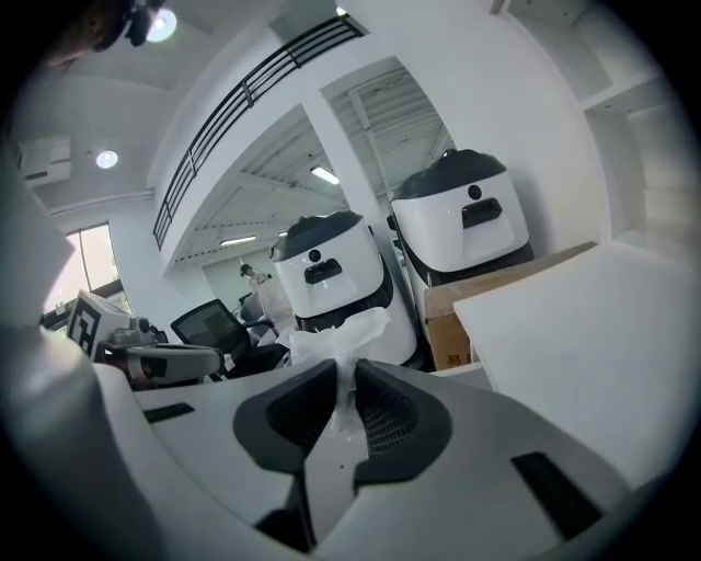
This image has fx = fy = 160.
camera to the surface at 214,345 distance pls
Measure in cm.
99
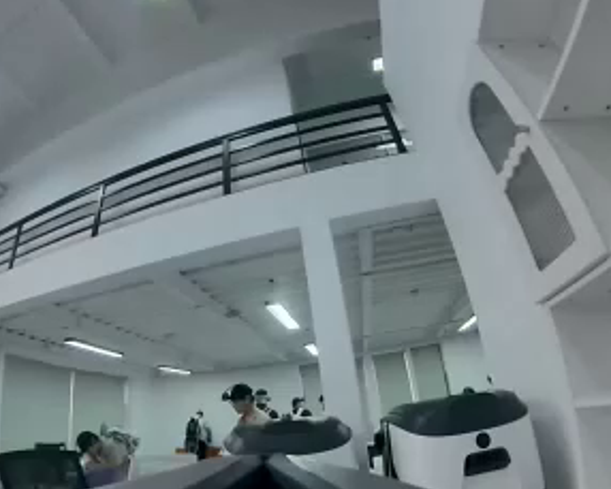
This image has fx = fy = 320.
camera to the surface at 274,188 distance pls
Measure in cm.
253
